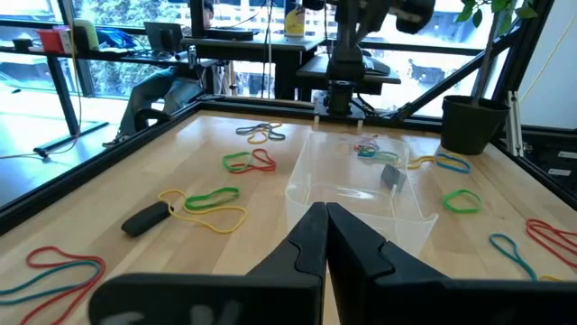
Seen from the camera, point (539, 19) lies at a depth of 0.57 m.
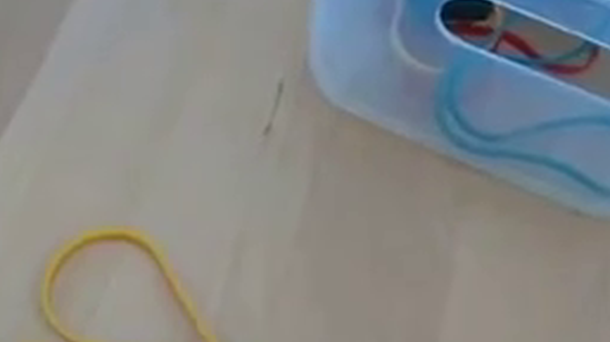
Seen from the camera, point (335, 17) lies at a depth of 0.22 m.
